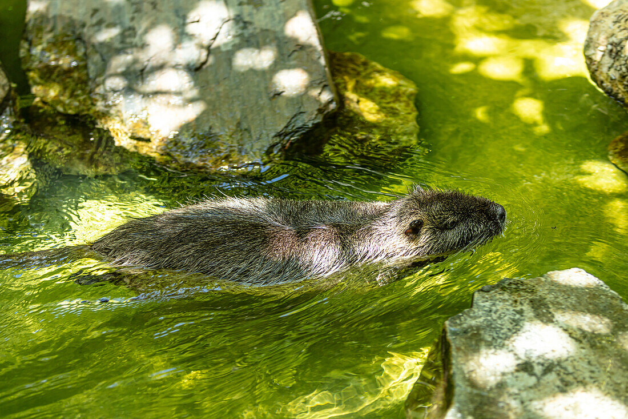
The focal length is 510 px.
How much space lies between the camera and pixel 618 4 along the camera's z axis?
410cm

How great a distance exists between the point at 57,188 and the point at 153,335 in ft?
5.35

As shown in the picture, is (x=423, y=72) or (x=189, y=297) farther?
(x=423, y=72)

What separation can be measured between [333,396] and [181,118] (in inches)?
103

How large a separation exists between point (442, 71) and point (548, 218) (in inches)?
81.1

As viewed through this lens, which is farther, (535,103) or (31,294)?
(535,103)

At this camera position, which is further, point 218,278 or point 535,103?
point 535,103

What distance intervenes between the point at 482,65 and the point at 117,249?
3.80 m

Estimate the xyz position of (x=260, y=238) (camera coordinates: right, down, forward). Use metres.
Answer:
(-0.32, 0.17, 3.08)

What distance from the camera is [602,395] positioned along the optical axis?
2.03 m

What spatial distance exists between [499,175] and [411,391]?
216cm

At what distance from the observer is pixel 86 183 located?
3908 millimetres

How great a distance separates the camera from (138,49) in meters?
4.36

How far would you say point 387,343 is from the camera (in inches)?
109

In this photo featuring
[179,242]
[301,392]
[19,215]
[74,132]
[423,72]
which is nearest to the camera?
[301,392]

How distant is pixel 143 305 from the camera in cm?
306

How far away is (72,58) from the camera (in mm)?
4453

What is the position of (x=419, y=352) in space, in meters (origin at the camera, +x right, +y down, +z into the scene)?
(0.55, 0.75, 2.70)

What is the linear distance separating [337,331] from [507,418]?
45.0 inches

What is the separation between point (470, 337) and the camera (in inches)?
89.3

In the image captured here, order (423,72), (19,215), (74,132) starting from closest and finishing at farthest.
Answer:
(19,215) < (74,132) < (423,72)

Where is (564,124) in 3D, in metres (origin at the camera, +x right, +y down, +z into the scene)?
(2.12, -0.72, 4.35)

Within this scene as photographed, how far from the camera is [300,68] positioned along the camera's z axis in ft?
14.2
